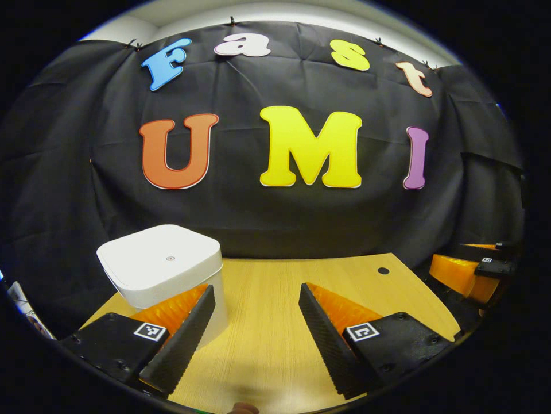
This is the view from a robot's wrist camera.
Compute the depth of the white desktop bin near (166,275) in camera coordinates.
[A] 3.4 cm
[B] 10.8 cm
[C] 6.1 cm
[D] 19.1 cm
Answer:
D
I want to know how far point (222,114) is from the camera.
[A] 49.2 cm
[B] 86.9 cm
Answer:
A
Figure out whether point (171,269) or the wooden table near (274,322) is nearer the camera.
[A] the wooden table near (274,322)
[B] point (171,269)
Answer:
B
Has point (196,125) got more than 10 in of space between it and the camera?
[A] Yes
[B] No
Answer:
A
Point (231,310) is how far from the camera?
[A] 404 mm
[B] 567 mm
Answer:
A
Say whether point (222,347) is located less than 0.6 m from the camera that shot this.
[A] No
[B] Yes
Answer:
B
